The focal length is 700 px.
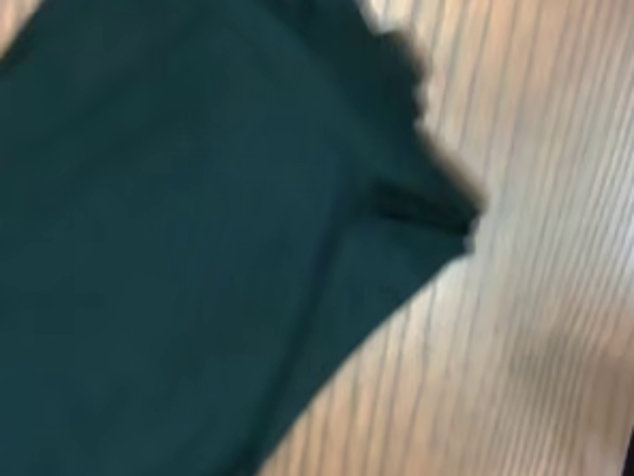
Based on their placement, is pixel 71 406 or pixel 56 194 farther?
pixel 71 406

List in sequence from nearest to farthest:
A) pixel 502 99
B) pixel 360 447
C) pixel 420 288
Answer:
pixel 502 99 < pixel 420 288 < pixel 360 447

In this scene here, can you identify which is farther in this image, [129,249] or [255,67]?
[129,249]

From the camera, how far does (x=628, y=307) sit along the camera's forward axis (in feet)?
1.01

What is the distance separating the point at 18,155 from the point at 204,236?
9.9 cm

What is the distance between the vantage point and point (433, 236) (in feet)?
1.01

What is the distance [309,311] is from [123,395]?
110 millimetres

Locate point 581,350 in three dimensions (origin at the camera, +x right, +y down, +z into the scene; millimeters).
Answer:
(119, 50, 318)

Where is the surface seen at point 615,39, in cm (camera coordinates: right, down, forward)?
(12.2, -8.1, 28.0)

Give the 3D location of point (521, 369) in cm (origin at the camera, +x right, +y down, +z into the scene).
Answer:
(9.4, 6.0, 32.5)

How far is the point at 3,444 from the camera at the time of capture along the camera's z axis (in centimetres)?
37.7

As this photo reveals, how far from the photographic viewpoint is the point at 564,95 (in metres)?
0.29

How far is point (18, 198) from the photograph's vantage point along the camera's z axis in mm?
335

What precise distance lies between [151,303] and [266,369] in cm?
6.5

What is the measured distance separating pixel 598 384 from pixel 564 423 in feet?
0.08

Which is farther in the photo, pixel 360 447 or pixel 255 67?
pixel 360 447

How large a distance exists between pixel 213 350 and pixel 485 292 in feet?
0.44

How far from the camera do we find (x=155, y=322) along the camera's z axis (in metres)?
0.35

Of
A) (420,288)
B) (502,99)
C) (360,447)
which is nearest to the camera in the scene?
(502,99)

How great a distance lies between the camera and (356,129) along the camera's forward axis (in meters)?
0.30

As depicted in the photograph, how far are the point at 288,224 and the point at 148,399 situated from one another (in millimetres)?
121

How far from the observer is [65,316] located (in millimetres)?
351

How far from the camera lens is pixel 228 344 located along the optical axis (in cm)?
34.2
